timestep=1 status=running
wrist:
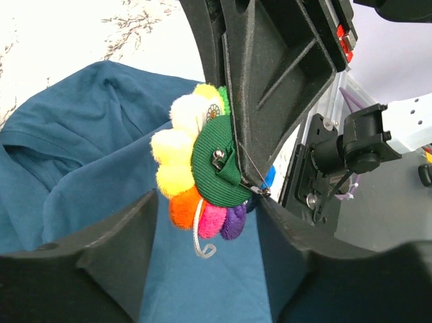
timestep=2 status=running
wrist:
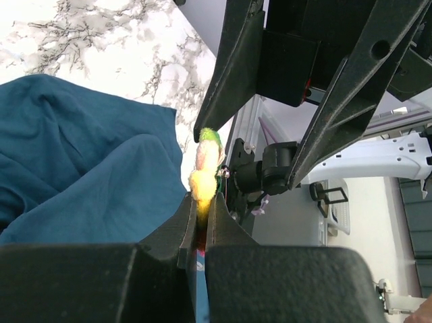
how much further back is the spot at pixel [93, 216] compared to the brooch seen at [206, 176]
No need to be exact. about 11 centimetres
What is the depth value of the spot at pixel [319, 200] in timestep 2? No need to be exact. about 91 centimetres
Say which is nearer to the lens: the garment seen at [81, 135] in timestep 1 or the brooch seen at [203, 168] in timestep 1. the brooch
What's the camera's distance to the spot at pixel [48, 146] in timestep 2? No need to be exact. about 29 centimetres
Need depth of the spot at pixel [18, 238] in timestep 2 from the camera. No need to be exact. about 17 centimetres
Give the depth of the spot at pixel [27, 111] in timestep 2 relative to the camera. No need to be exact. about 28 centimetres
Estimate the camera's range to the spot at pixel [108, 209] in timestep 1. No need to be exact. about 21 centimetres
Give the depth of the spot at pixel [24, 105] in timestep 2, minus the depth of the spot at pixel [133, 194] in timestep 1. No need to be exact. 5 centimetres
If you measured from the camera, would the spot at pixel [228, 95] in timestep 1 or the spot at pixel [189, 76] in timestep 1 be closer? the spot at pixel [228, 95] in timestep 1
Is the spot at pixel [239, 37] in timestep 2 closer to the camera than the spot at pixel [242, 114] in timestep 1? no
